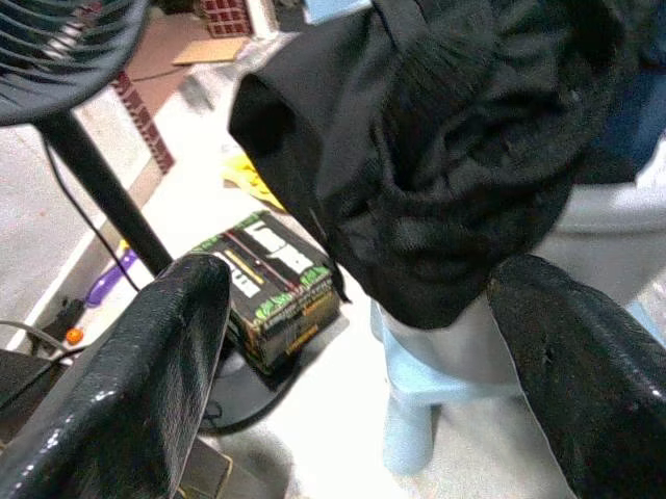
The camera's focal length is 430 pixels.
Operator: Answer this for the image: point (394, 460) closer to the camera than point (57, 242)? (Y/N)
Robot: Y
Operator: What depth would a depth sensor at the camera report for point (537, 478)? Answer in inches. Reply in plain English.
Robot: Looking through the camera, point (537, 478) is about 24.9 inches away.
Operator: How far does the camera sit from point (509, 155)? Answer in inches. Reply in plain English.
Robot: The photo places point (509, 155) at a depth of 7.7 inches.
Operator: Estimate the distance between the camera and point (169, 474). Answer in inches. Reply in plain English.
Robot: The estimated depth of point (169, 474) from the camera is 2.7 inches.
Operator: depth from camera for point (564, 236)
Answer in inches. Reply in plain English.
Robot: The camera sees point (564, 236) at a depth of 8.2 inches.
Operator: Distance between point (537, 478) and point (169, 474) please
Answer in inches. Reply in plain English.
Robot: The vector from point (537, 478) to point (169, 474) has a length of 28.5 inches.
